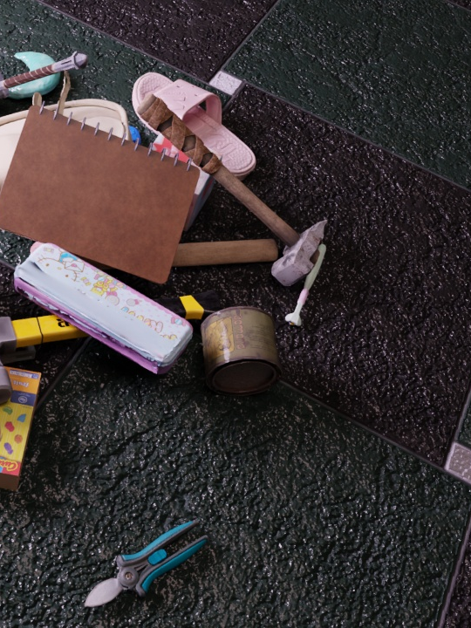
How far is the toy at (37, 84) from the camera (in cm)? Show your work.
Edges: (9, 88), (54, 88)
True size ≈ 6.9 cm
Apparent size = 54 - 9 = 45 px
Focal length ≈ 800 px
Distance = focal length · true size / apparent size = 800 · 6.9 / 45 = 122.7 cm
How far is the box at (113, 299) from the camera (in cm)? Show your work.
Edges: (23, 260), (181, 353)
True size ≈ 21.0 cm
Apparent size = √((181 - 23)² + (353 - 260)²) = 183 px
Distance = focal length · true size / apparent size = 800 · 21.0 / 183 = 91.8 cm
